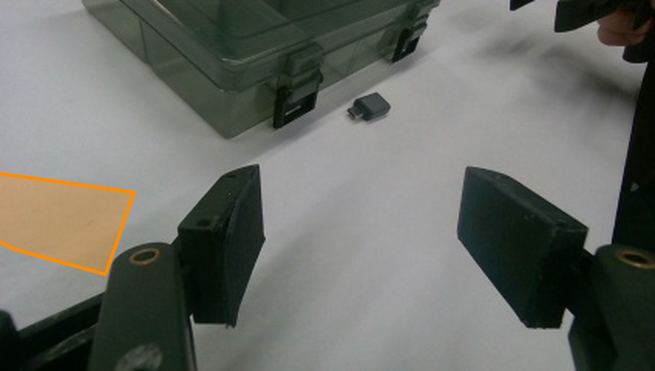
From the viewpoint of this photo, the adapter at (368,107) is 19.6 cm away.
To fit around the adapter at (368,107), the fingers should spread 1.5 cm.
